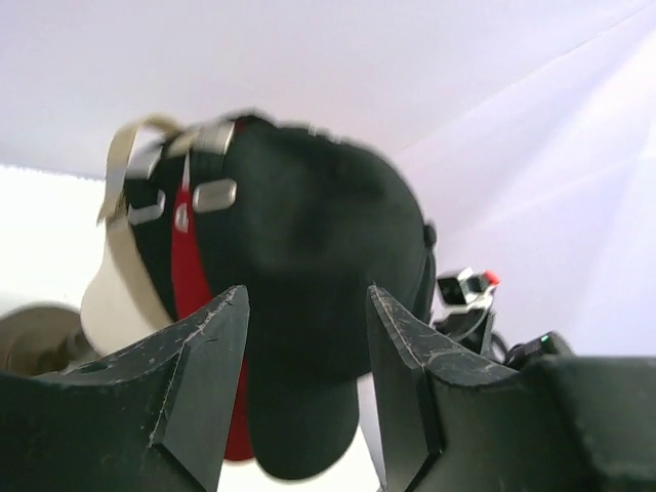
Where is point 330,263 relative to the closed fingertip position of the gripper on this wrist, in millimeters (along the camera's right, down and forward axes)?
(11, -9, 64)

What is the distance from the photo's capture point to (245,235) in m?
0.21

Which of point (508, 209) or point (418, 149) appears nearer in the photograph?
point (508, 209)

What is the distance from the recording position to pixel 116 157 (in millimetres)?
263

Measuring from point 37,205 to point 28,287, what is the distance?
130 mm

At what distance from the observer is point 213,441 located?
0.11 metres

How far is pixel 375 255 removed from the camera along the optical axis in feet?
0.72

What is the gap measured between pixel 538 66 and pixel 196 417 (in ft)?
3.04

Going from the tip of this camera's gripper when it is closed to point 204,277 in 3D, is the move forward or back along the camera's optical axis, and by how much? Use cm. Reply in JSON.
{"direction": "forward", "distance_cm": 6.8}

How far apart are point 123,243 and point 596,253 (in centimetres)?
80.5

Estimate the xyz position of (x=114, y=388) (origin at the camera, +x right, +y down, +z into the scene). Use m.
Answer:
(-0.029, 0.020, 0.057)

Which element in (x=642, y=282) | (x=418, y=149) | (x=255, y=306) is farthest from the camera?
(x=418, y=149)

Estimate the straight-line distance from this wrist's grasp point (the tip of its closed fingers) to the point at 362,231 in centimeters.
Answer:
8.4

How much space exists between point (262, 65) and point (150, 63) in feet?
0.47

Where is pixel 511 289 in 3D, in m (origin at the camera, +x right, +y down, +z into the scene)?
(0.396, 0.082, 0.827)

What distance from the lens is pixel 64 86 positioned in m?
0.47

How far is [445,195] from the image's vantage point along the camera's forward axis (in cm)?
90.0

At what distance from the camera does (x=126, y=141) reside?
26.2 cm

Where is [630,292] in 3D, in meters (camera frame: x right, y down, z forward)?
(0.558, 0.077, 0.715)

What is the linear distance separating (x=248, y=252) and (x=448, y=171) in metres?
0.78

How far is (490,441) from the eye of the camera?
0.05m

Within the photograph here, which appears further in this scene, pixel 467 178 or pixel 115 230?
pixel 467 178

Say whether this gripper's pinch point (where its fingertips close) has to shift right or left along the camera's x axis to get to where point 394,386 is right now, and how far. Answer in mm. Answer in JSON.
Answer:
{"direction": "right", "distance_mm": 22}

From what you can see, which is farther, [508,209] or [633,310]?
[508,209]

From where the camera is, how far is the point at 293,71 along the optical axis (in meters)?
0.57

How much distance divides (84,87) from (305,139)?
384mm

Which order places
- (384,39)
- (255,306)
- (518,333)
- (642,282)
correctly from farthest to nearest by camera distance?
(518,333)
(642,282)
(384,39)
(255,306)
